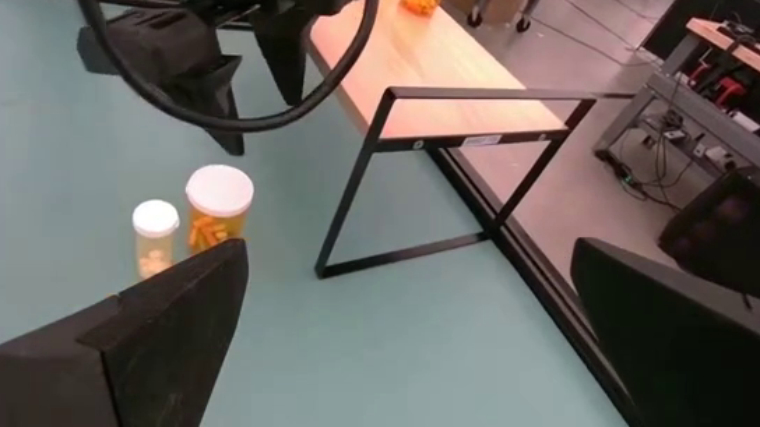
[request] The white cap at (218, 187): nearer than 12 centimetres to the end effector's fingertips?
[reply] No
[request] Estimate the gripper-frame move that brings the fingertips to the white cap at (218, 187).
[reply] Left 11.4 centimetres / down 6.1 centimetres / forward 19.7 centimetres
